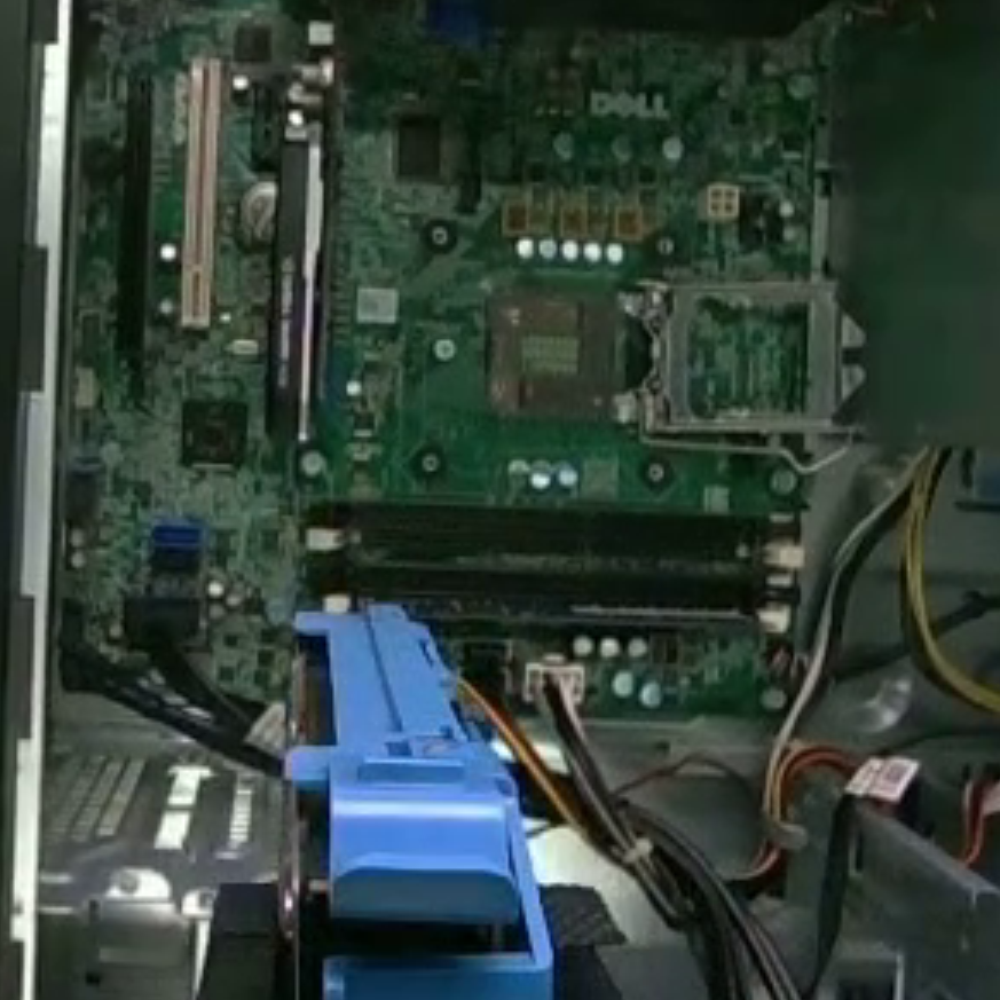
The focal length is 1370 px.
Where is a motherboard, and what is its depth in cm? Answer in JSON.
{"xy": [451, 321], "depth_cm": 45.1}
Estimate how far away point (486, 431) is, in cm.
45.1
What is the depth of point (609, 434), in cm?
45.1
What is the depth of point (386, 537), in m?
0.444
